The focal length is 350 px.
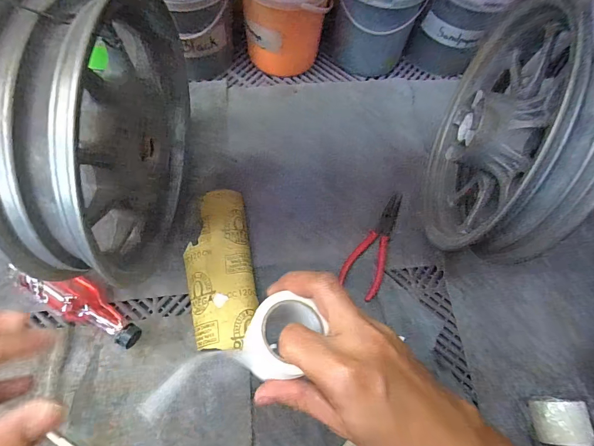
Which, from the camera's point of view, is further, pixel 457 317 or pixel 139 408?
pixel 457 317

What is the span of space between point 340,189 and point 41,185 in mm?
434

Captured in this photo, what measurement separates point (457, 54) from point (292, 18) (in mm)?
346

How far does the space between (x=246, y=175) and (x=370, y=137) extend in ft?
0.802

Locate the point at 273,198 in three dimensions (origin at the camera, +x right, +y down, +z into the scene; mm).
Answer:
(-39, -42, 587)

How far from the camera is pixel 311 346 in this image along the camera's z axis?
0.705ft

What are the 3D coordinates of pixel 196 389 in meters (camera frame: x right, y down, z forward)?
(-0.134, 0.223, 0.471)

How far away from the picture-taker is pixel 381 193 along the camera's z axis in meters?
0.615

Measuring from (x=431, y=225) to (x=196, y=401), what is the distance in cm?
42.6

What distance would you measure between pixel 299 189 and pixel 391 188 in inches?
6.39

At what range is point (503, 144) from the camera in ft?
1.463

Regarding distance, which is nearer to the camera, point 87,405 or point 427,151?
point 87,405

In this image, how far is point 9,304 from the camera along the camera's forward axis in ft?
1.593

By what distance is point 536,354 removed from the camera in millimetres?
517

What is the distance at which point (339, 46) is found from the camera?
0.726 m

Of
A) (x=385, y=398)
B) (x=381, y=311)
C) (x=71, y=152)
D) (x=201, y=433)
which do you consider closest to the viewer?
(x=385, y=398)

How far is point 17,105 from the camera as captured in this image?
0.277 metres

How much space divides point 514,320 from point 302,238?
13.82 inches

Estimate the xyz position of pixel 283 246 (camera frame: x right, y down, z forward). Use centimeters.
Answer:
(-2.2, 3.8, 56.0)

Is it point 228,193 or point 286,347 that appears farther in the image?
point 228,193

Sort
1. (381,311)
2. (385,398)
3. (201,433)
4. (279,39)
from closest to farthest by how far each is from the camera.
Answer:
(385,398), (201,433), (381,311), (279,39)

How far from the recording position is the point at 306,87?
69.0cm

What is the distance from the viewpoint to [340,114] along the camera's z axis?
66.5 centimetres
